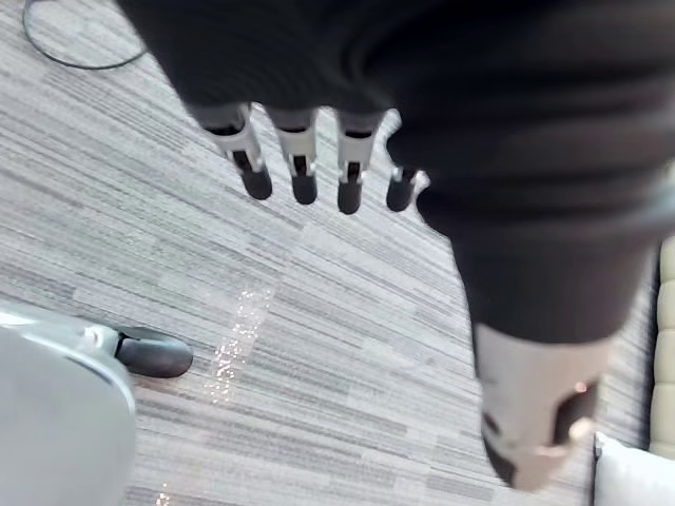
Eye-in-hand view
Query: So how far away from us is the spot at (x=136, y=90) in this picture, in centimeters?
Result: 56.0 cm
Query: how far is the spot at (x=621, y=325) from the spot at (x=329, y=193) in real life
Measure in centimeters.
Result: 66.4 cm
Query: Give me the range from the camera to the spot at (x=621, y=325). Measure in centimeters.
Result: 6.1 cm
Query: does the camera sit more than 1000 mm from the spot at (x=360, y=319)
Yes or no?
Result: no
